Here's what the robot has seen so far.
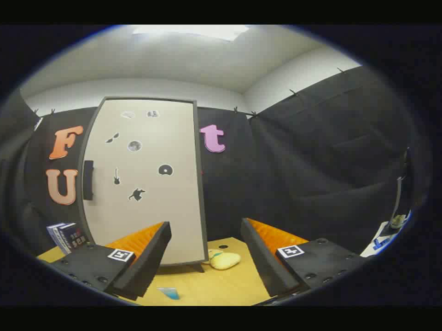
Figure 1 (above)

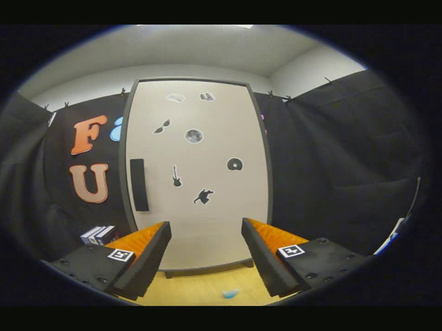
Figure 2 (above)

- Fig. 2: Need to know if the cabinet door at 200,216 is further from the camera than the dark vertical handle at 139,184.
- yes
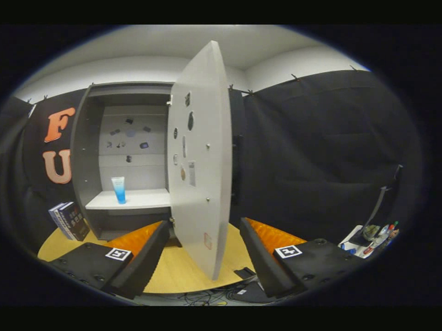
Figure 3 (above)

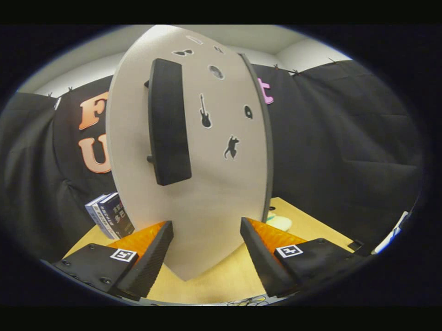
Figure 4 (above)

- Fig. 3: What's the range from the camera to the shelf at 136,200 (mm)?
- 539 millimetres.
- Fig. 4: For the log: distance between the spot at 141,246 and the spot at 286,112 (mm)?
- Best guess: 1063 millimetres.
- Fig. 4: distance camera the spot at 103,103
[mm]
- The camera is 655 millimetres from the spot at 103,103.
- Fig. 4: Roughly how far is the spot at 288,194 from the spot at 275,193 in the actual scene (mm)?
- approx 114 millimetres
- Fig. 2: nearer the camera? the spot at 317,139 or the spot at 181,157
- The spot at 181,157 is closest.
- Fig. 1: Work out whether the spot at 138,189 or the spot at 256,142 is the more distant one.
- the spot at 256,142
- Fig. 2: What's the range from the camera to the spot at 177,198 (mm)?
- Somewhere near 340 millimetres.
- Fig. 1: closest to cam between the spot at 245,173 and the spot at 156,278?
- Going with the spot at 156,278.
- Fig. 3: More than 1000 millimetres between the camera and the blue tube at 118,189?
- no
